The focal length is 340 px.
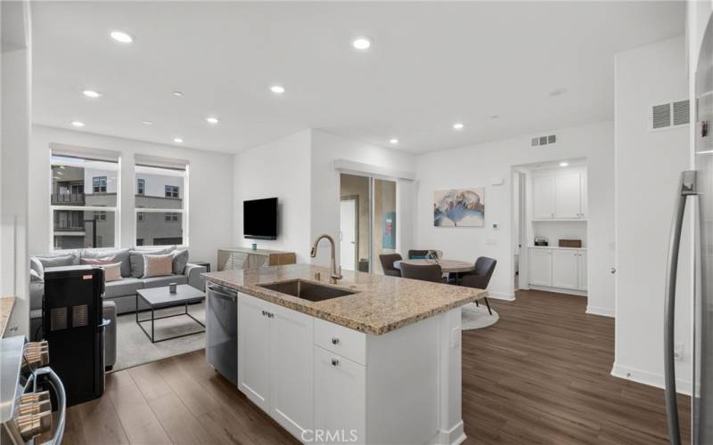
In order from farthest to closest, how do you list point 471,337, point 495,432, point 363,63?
point 471,337
point 363,63
point 495,432

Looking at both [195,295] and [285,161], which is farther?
[285,161]

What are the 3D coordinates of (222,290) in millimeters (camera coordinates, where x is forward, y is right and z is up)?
(2740, -1087, -552)

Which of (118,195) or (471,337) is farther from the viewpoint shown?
(118,195)

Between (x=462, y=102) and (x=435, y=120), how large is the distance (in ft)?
2.39

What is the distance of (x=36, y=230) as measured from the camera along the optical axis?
196 inches

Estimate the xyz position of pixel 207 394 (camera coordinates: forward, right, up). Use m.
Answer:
(2.60, -1.15, -1.33)

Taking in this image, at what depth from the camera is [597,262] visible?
4.94 m

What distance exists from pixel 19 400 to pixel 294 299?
4.34 ft

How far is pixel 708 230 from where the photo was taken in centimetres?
71

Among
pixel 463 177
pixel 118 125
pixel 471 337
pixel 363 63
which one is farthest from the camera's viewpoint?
pixel 463 177

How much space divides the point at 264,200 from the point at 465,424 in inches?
187

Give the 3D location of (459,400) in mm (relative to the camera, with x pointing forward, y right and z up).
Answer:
(2043, 622, -1074)

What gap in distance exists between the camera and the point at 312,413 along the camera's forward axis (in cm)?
183

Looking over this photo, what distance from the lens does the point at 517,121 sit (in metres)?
4.86

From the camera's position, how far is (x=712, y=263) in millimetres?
666

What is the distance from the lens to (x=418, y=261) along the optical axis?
5.10 meters

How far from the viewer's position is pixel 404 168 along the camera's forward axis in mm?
6879

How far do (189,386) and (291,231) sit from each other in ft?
10.1

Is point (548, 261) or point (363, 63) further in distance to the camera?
point (548, 261)

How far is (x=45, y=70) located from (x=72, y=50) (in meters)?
0.67

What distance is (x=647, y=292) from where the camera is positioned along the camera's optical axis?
275cm

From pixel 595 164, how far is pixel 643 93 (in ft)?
8.04
